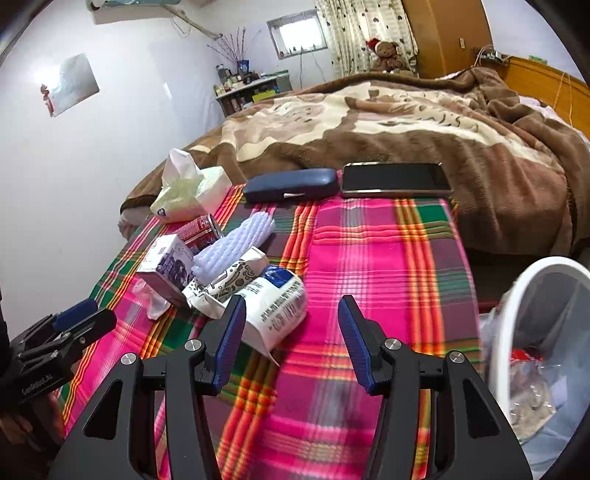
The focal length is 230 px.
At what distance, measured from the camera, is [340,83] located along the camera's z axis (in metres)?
1.130

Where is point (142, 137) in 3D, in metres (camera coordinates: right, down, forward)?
(-1.061, -0.776, 1.252)

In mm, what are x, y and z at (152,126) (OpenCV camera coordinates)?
(-1036, -899, 1321)

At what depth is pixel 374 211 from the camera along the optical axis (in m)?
0.255

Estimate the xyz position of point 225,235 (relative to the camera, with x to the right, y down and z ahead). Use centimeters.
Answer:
(-8.9, -1.3, 31.2)

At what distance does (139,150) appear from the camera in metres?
1.251

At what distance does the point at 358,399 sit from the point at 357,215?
0.196m

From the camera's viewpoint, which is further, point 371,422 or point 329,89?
point 329,89

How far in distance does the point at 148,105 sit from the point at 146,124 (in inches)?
6.61

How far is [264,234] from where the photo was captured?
0.252m

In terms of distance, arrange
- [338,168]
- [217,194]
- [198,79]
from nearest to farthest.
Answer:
1. [217,194]
2. [338,168]
3. [198,79]

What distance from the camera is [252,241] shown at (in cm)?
23.1

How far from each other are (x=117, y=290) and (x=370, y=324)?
15.21 inches

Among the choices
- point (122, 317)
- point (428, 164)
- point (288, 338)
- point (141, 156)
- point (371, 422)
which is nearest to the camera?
point (371, 422)

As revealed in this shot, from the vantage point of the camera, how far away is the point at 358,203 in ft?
0.887

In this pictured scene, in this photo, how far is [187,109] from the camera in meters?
1.623

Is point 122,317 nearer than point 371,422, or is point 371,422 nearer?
point 371,422

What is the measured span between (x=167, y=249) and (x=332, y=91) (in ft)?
4.640

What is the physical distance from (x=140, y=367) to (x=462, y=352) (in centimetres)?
19.7

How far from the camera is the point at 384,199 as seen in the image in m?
0.266

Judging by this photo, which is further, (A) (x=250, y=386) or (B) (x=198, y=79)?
(B) (x=198, y=79)

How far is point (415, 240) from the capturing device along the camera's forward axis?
0.207 metres

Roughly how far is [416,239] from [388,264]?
0.047 m
